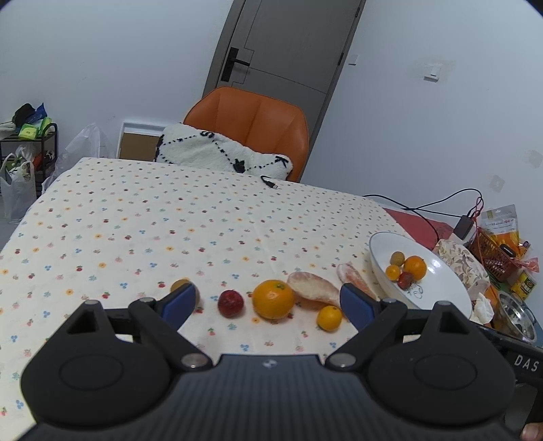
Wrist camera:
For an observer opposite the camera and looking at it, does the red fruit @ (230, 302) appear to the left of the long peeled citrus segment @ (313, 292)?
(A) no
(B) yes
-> A
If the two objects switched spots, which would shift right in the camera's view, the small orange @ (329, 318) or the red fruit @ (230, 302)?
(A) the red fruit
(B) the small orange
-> A
